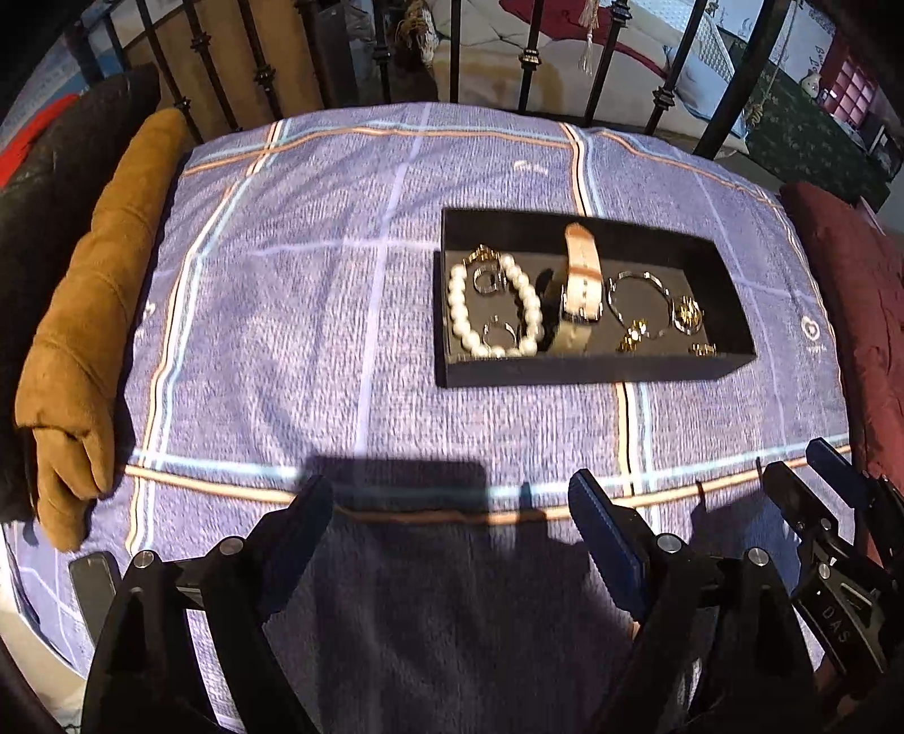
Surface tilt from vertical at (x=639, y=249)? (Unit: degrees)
~0°
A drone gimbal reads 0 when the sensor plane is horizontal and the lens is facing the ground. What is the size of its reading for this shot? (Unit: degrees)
~21°
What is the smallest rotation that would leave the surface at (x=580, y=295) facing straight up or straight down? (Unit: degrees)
~22°
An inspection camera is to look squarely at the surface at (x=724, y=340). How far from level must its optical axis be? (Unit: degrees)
~4°
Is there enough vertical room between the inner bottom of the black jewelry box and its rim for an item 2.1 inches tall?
No
